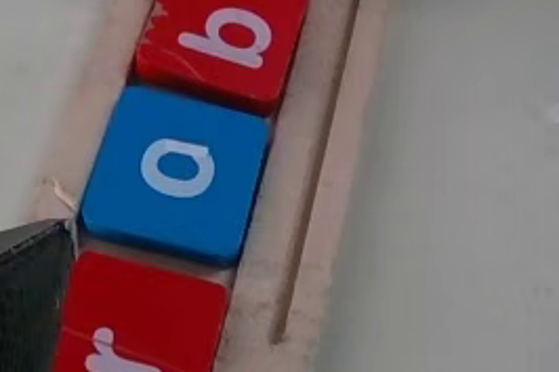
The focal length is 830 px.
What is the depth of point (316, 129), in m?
0.169
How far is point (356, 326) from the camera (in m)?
0.158
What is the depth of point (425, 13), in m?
0.189
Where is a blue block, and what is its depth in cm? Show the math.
Pixel: (181, 160)
Endpoints: (99, 155), (255, 197)
Apparent size = sqrt((255 - 99)^2 + (197 - 155)^2) = 162 px
True size: about 3.1 cm
Depth = focal length * true size / apparent size = 830 * 3.1 / 162 = 15.9 cm
